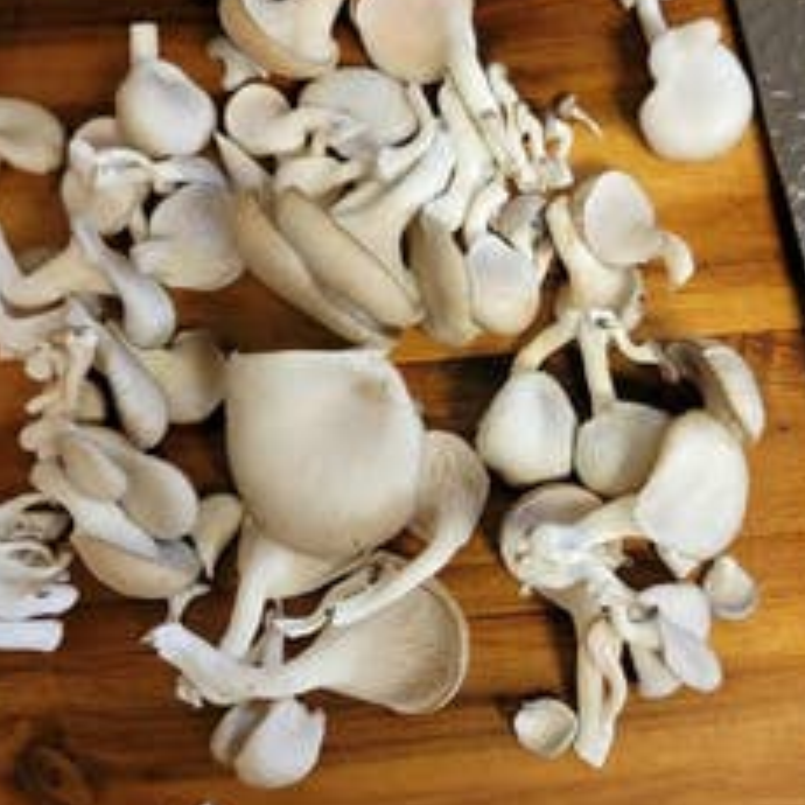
- the oyster mushroom cluster at x=624, y=474 depth estimate: 63.1 cm.
- the mushroom cap at x=323, y=446 depth estimate: 60.0 cm.
- the oyster mushroom cluster at x=624, y=474 grip opening: 6.2 cm.
